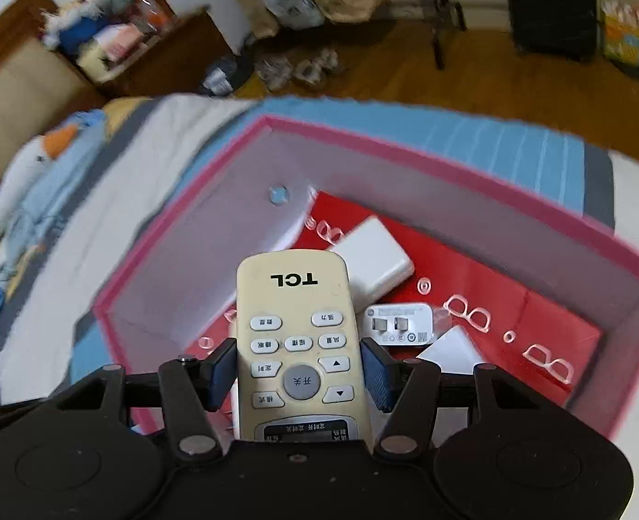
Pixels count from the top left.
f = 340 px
Give the depth of the spot at 522,157 relative to the camera.
259 mm.
From where this photo was taken, how far away is the spot at 353,210?
261 mm.
What distance separates the spot at 492,129 from the spot at 424,148?
76 mm.
What is the distance between the camera and the spot at 189,190?
266 mm.
the depth at the spot at 424,148?
309 mm.
depth from camera for the spot at 308,342
125 mm.
How far away does the spot at 61,98 sit from the point where this was shot?
786 mm.
